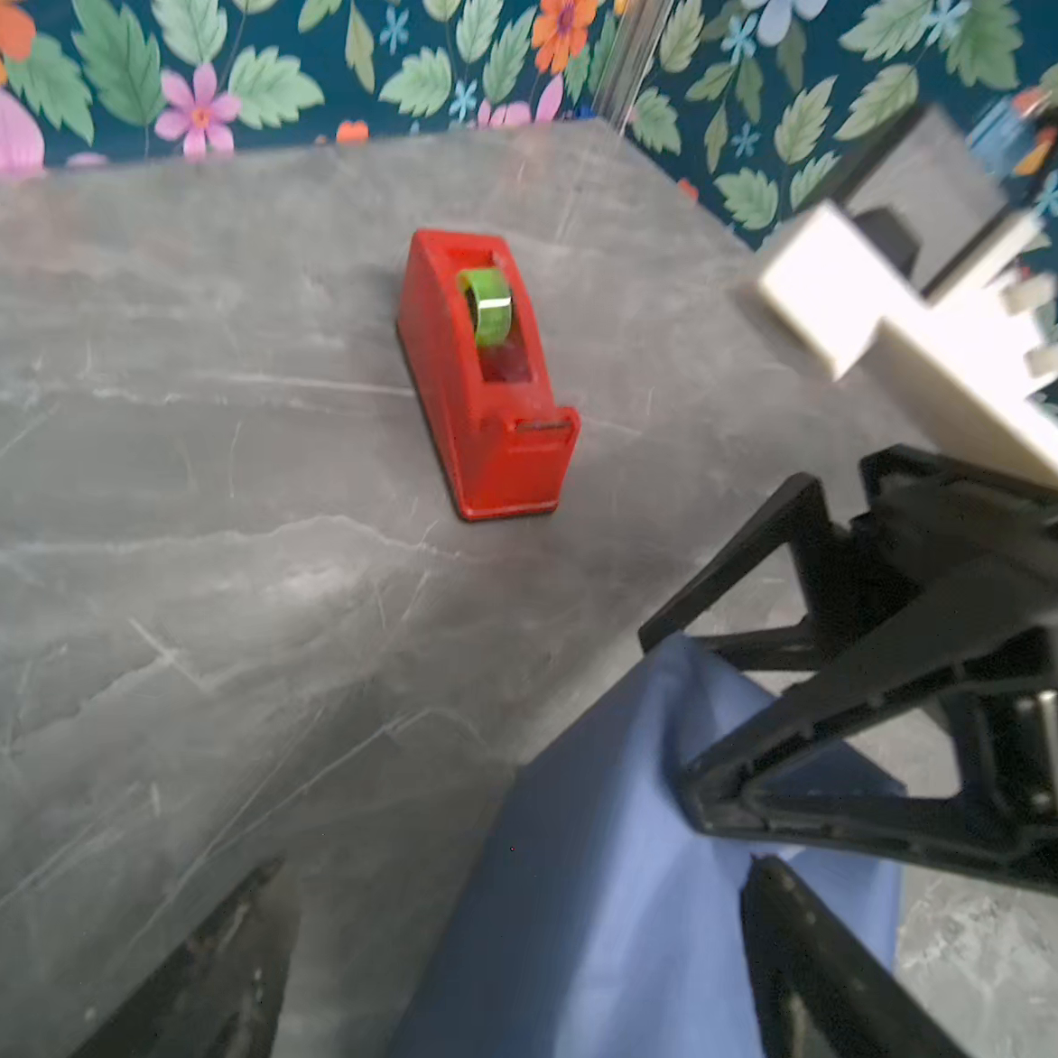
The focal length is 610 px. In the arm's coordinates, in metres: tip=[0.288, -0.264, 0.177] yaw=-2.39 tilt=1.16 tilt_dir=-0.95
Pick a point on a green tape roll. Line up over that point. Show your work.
Green tape roll: pixel (485, 287)
Where the gripper would land: (389, 992)
Offset right in the picture ~ 0.003 m
Offset up in the picture ~ 0.285 m
Picture right, in the arm's axes = (cos(yaw), sin(yaw)) = (cos(-2.39), sin(-2.39)) = (-0.731, -0.683)
Picture up, in the arm's axes = (-sin(yaw), cos(yaw)) = (0.683, -0.731)
Move = offset right * picture right + offset up * picture up = 0.003 * (-0.731, -0.683) + 0.285 * (0.683, -0.731) = (0.192, -0.210) m
Goal = tip + move = (0.288, -0.264) + (0.192, -0.210) = (0.480, -0.474) m
Length of the move = sqrt(0.192**2 + (-0.210)**2) = 0.285 m
Lined up before moving (within 0.02 m)? 0.285 >= 0.02, so no
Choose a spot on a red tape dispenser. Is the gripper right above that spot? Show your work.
Red tape dispenser: pixel (503, 431)
Where the gripper would land: (389, 992)
Offset right in the picture ~ 0.019 m
Offset up in the picture ~ 0.202 m
Picture right, in the arm's axes = (cos(yaw), sin(yaw)) = (cos(-2.39), sin(-2.39)) = (-0.731, -0.683)
Picture up, in the arm's axes = (-sin(yaw), cos(yaw)) = (0.683, -0.731)
Move = offset right * picture right + offset up * picture up = 0.019 * (-0.731, -0.683) + 0.202 * (0.683, -0.731) = (0.124, -0.161) m
Goal = tip + move = (0.288, -0.264) + (0.124, -0.161) = (0.412, -0.425) m
Length of the move = sqrt(0.124**2 + (-0.161)**2) = 0.203 m
Lined up (within 0.02 m)? 0.203 >= 0.02, so no
